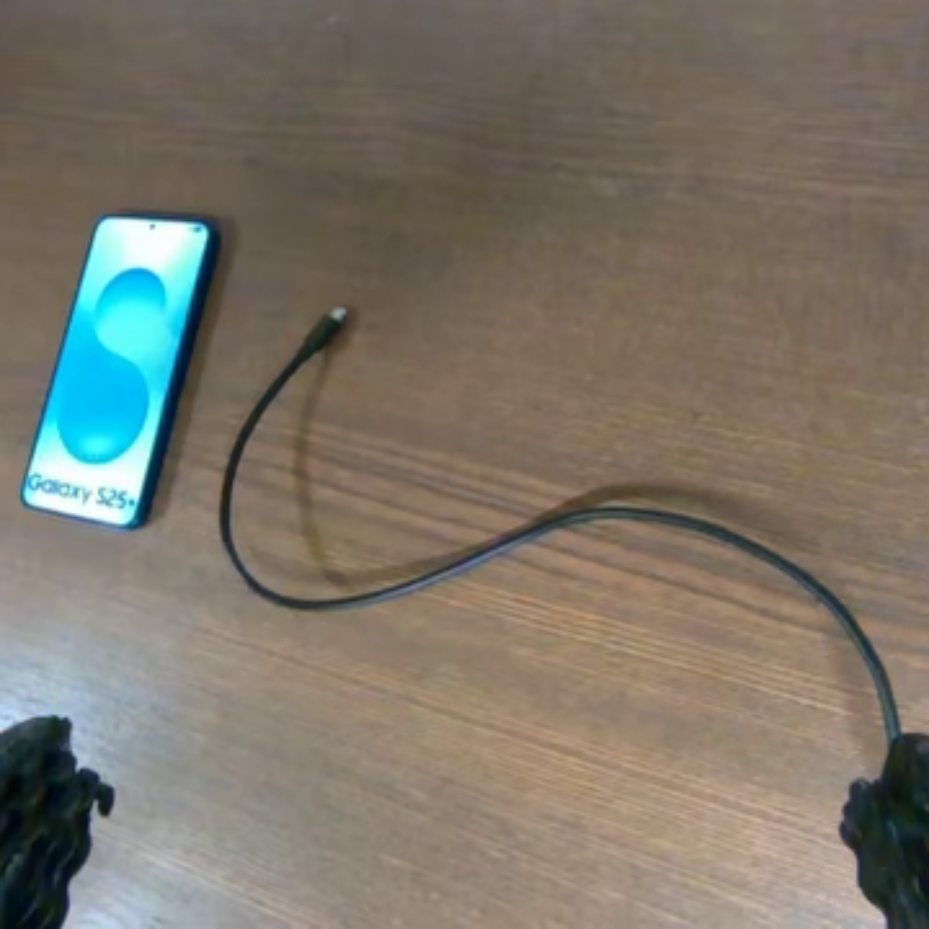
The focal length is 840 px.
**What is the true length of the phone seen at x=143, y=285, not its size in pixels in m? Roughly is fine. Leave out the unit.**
0.16

